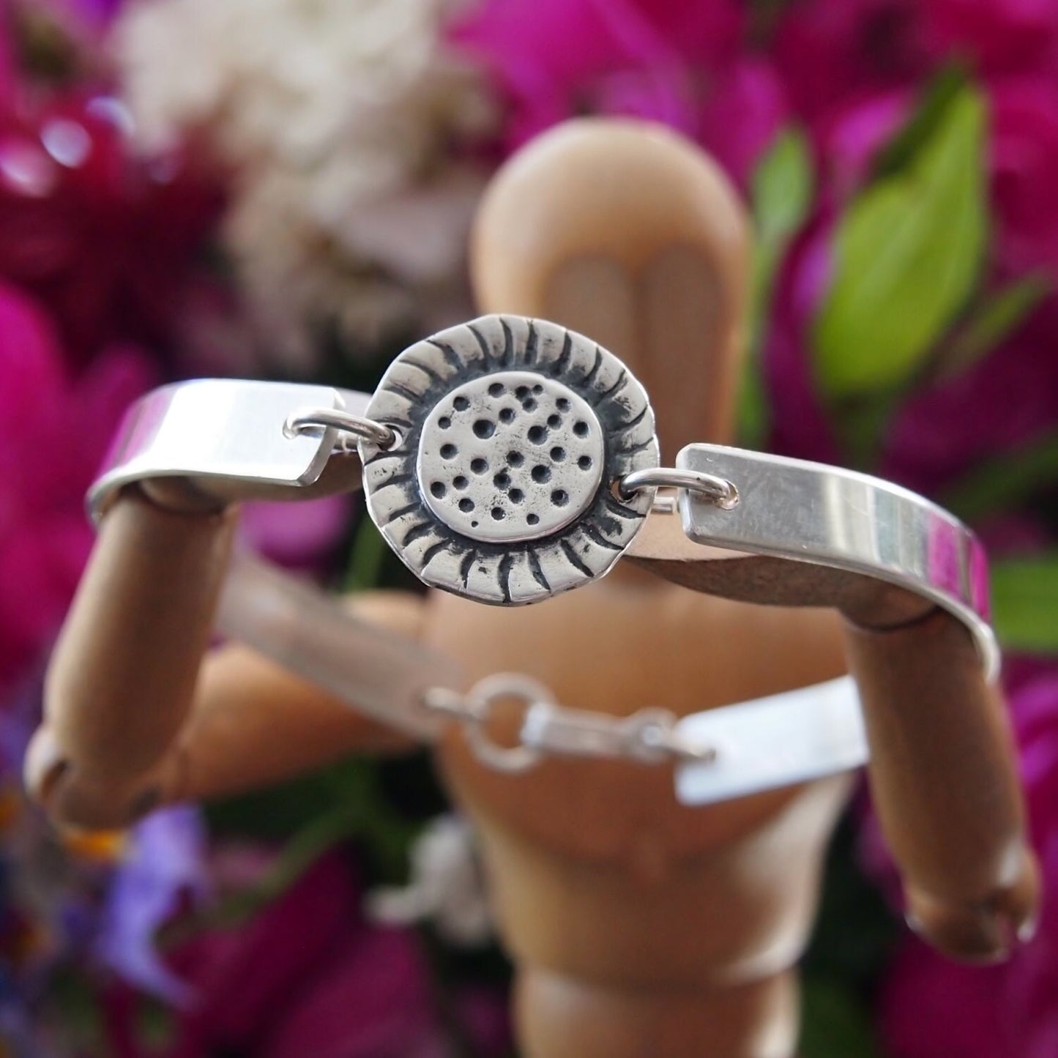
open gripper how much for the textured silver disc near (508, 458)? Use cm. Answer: 1.9
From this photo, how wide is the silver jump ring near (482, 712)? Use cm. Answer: 0.8
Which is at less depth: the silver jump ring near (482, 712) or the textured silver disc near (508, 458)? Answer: textured silver disc
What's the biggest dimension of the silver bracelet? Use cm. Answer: 5.7
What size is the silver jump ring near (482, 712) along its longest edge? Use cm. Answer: 1.1
